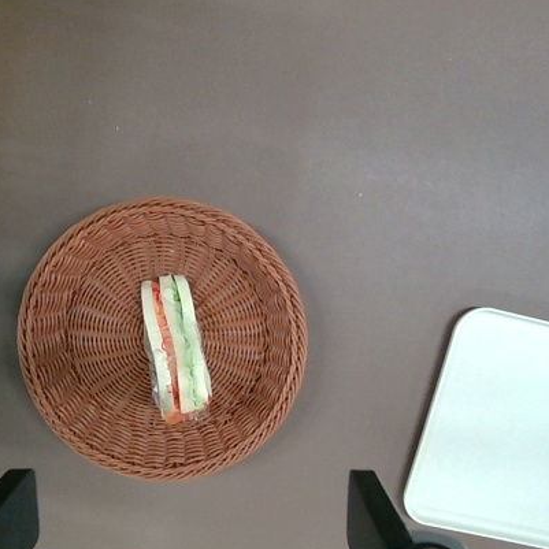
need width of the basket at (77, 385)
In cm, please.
Somewhere near 30 centimeters.
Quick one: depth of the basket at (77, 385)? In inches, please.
That's 23 inches.
